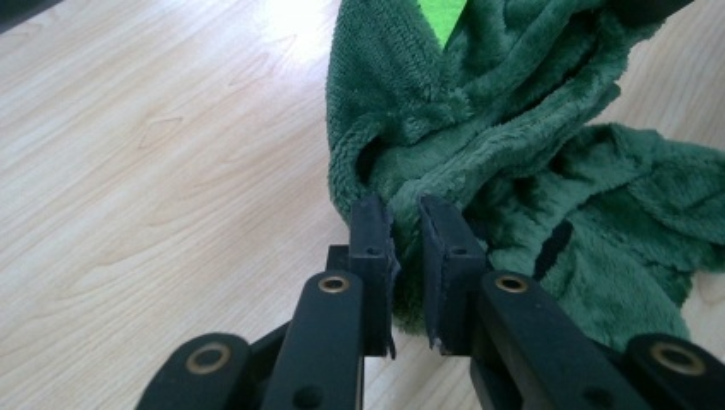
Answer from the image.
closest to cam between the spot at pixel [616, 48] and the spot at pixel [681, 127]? The spot at pixel [616, 48]
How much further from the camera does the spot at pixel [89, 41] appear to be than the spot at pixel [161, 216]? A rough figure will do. Around 8 cm
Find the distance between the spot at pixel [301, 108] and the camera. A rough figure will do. Around 23 cm
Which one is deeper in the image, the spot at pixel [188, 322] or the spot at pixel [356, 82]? The spot at pixel [188, 322]
